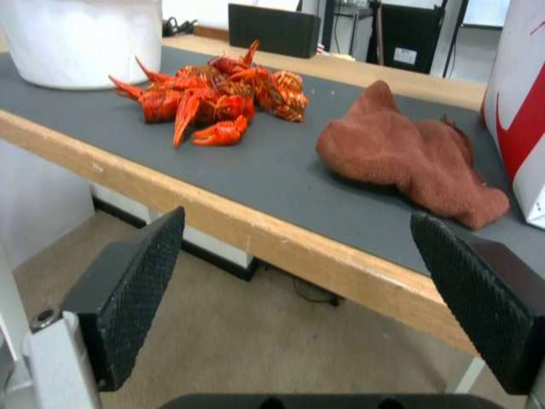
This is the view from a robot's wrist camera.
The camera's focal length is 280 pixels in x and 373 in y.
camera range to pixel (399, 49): 2336 mm
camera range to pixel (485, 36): 2119 mm
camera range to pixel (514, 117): 263 mm
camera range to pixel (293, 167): 259 mm
